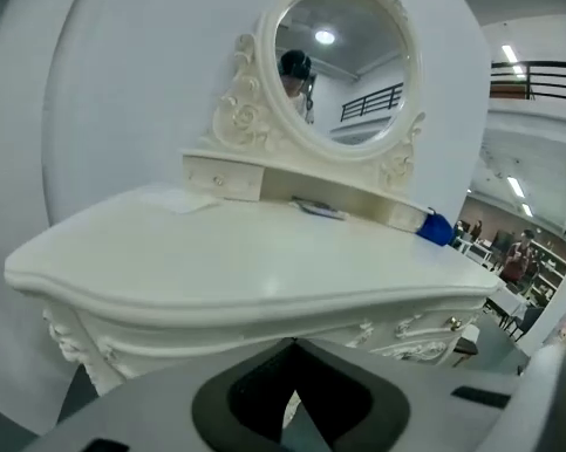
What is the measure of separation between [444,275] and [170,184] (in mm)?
629

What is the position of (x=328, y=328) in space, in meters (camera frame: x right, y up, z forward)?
(0.048, -0.107, 0.162)

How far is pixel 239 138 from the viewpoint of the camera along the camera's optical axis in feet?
1.436

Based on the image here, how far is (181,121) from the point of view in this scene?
1.369 ft

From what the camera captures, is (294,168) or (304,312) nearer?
(304,312)

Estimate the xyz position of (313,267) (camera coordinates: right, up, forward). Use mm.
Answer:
(32, -44, 182)

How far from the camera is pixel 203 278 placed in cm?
13.3

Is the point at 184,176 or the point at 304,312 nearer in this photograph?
the point at 304,312

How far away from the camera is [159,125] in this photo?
41.0 cm

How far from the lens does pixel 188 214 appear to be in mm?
255

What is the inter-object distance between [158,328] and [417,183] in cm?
81.8

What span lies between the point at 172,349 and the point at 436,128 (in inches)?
36.72

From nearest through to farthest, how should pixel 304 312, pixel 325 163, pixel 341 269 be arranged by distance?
1. pixel 304 312
2. pixel 341 269
3. pixel 325 163

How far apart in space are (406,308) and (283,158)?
0.441 meters

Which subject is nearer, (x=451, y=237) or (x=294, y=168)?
(x=294, y=168)

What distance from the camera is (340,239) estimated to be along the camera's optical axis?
0.285 metres

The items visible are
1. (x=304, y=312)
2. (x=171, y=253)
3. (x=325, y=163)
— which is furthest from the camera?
(x=325, y=163)

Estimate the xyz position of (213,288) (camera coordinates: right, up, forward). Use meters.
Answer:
(-0.053, -0.046, 0.124)

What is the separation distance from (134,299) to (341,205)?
1.758 feet

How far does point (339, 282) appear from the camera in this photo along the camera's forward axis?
161 mm

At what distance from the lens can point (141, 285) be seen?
11.0cm

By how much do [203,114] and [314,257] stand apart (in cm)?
46.8

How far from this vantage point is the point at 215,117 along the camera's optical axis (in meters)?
0.411
